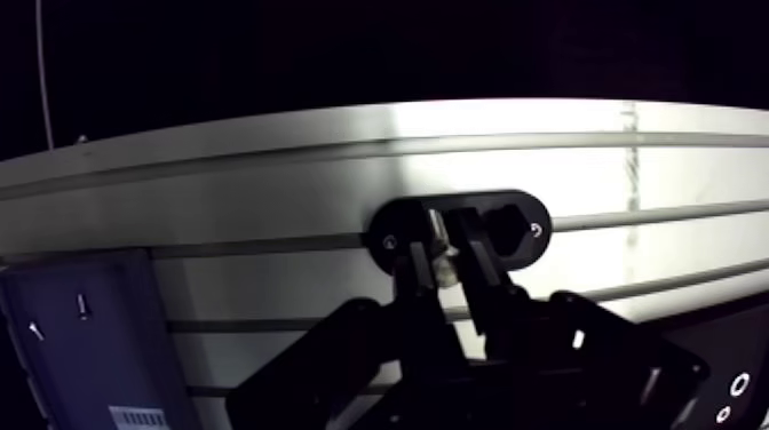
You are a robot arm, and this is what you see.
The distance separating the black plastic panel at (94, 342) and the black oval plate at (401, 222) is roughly 22.5 cm.
